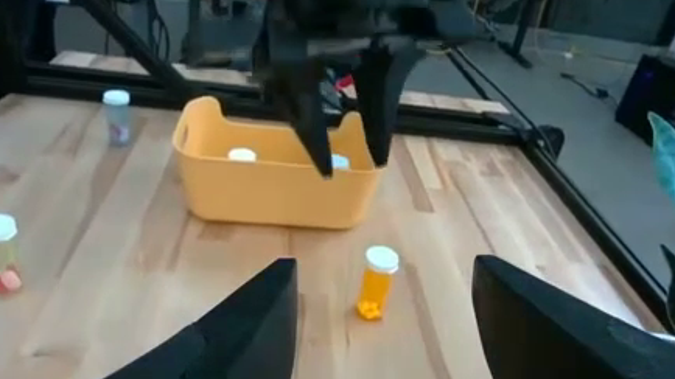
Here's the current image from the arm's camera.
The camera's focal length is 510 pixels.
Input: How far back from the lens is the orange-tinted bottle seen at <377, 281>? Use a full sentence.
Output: The camera is separated from the orange-tinted bottle seen at <377, 281> by 1.3 ft.
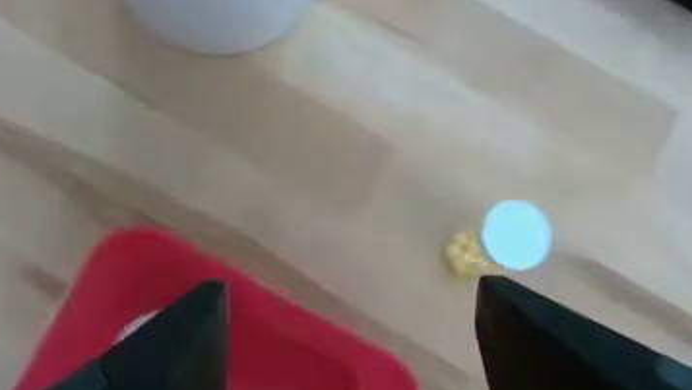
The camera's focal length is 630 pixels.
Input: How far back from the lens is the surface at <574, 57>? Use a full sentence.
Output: The camera is separated from the surface at <574, 57> by 1.0 ft.
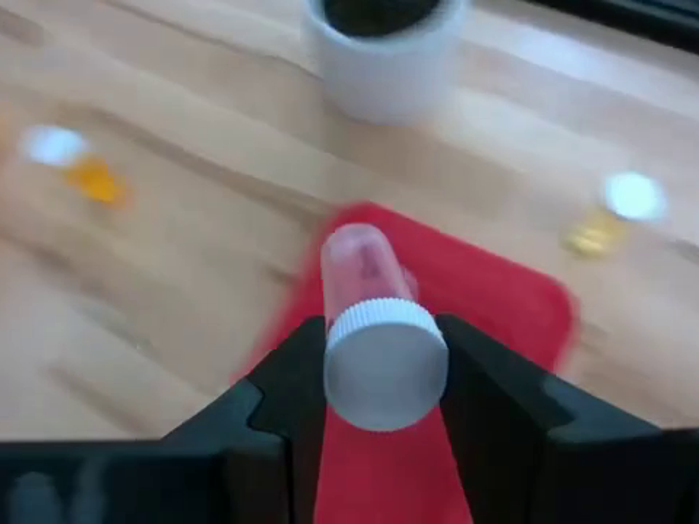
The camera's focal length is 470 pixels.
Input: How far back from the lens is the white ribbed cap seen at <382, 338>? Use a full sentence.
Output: The camera is separated from the white ribbed cap seen at <382, 338> by 0.3 ft.
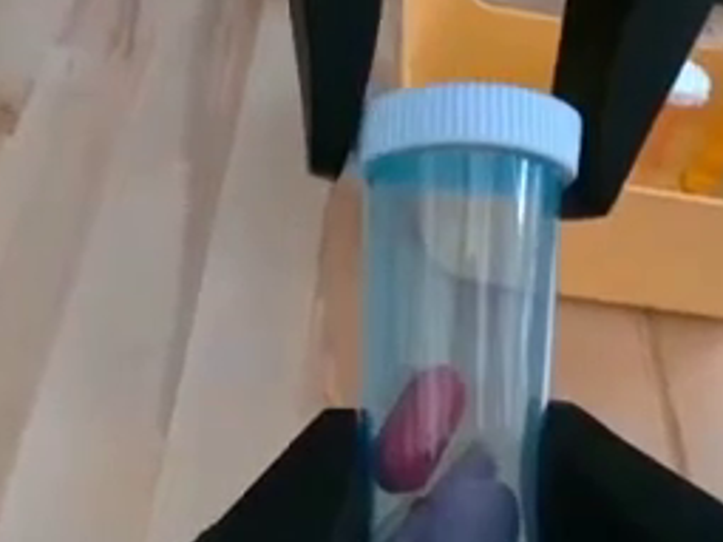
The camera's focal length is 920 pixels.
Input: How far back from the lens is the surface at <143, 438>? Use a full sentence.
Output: The camera is separated from the surface at <143, 438> by 1.0 ft.
